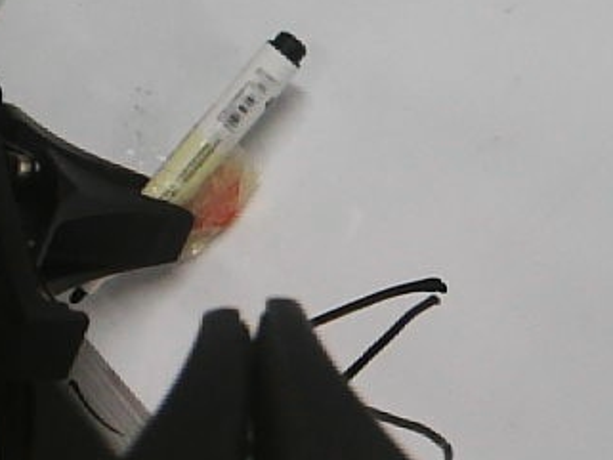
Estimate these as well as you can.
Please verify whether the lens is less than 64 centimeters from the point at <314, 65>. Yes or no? yes
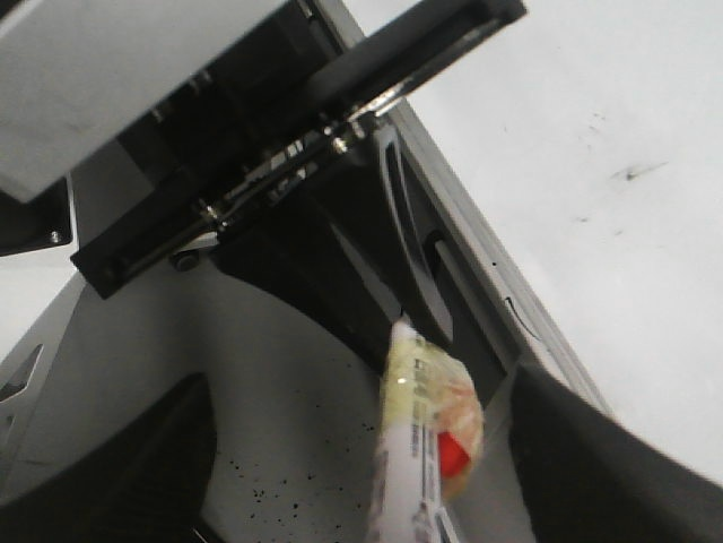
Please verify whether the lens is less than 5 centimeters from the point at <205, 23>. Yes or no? no
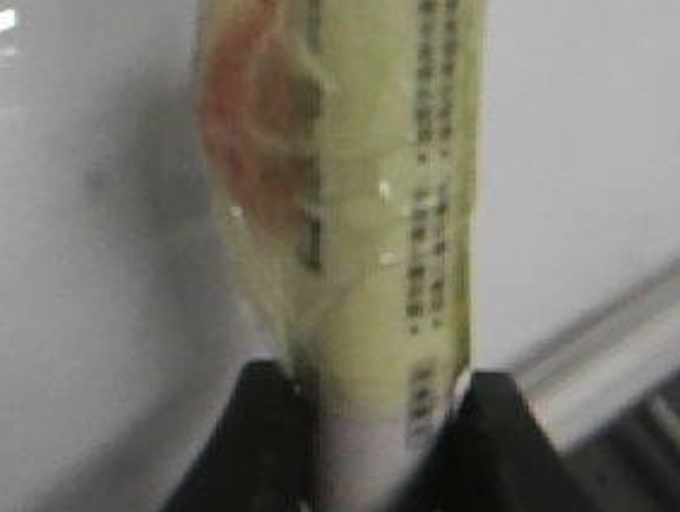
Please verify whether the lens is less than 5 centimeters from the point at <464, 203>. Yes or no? no
